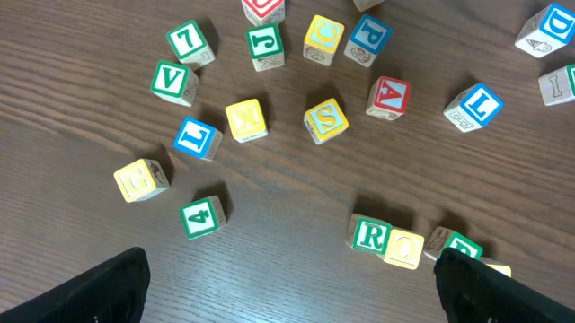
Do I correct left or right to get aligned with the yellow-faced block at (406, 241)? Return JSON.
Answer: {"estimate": "right"}
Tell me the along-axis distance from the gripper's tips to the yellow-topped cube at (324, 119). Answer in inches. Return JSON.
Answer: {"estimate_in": 7.0}
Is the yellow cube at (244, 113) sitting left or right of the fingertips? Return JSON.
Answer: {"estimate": "left"}
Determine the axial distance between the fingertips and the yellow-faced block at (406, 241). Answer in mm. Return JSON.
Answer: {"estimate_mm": 124}
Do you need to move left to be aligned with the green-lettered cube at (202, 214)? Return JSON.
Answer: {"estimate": true}
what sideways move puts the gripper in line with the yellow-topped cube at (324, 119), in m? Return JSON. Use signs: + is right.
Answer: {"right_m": 0.031}
